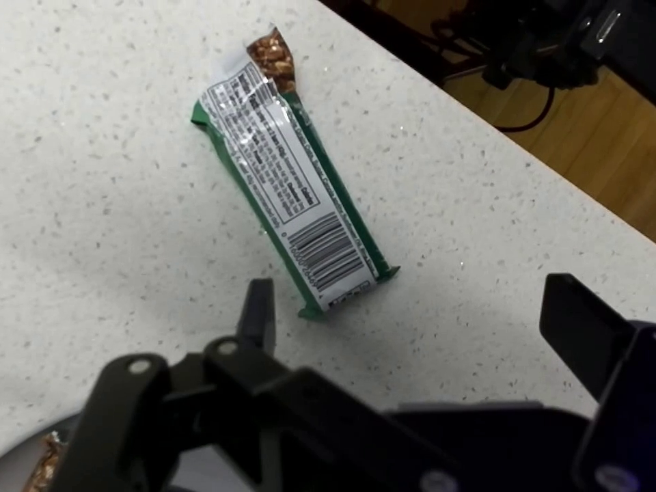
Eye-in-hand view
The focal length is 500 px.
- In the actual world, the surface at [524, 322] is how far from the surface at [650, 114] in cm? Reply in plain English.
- About 124.1 cm apart.
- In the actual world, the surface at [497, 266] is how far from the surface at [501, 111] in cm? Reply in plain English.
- About 94.7 cm apart.
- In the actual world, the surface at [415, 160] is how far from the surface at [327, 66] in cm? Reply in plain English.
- About 6.3 cm apart.
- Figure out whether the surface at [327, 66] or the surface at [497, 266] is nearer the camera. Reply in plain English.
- The surface at [327, 66] is the nearer one.
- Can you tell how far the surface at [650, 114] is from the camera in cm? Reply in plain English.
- That's 125.4 cm.
